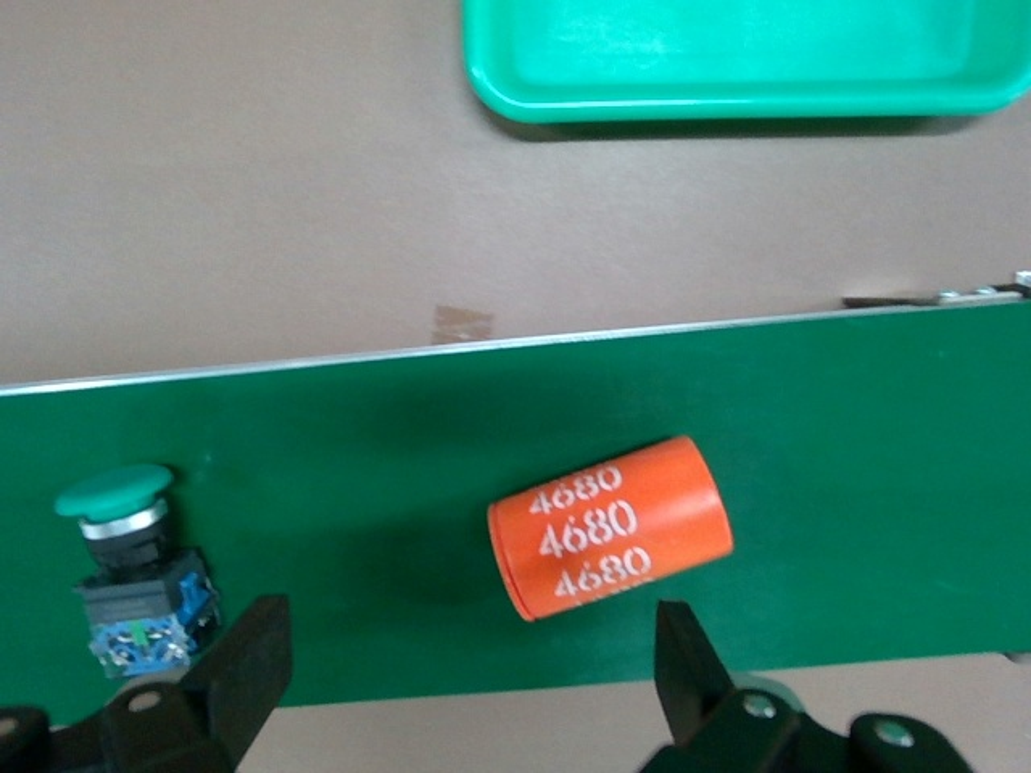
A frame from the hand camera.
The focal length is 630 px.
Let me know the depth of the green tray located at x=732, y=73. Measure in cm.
28.9cm

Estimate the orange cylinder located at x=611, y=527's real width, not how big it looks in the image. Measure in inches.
1.8in

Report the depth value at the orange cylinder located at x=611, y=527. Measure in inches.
8.8in

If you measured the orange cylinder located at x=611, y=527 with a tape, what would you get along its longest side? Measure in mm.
84mm

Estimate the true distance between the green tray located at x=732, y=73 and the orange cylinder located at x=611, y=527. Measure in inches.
8.6in

